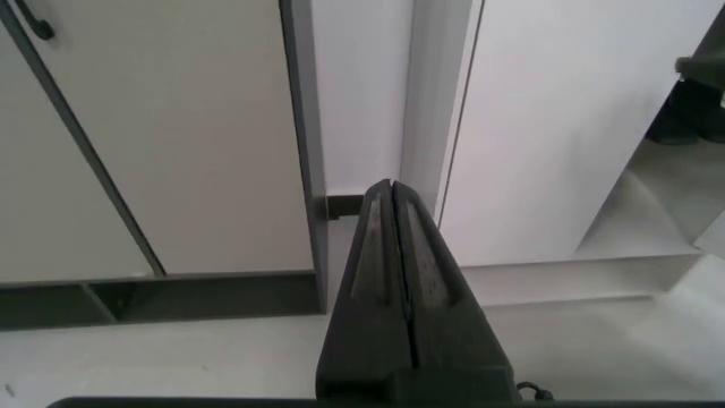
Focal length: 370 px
<question>depth of the spot at (491, 85)
A) 570 mm
B) 334 mm</question>
<answer>B) 334 mm</answer>
<question>Depth check: which is nearer the camera, the spot at (180, 94) or the spot at (136, 200)?
A) the spot at (180, 94)
B) the spot at (136, 200)</question>
<answer>A) the spot at (180, 94)</answer>
<question>Estimate the distance from the camera to the spot at (515, 161).
A) 394 mm
B) 193 mm</question>
<answer>A) 394 mm</answer>
<question>Of the spot at (255, 68) and the spot at (399, 155), which lies nearer to the camera?
A) the spot at (255, 68)
B) the spot at (399, 155)</question>
<answer>A) the spot at (255, 68)</answer>
<question>Give me the range from the camera to the spot at (556, 354).
A) 1402 mm
B) 869 mm
C) 334 mm
D) 538 mm</question>
<answer>D) 538 mm</answer>
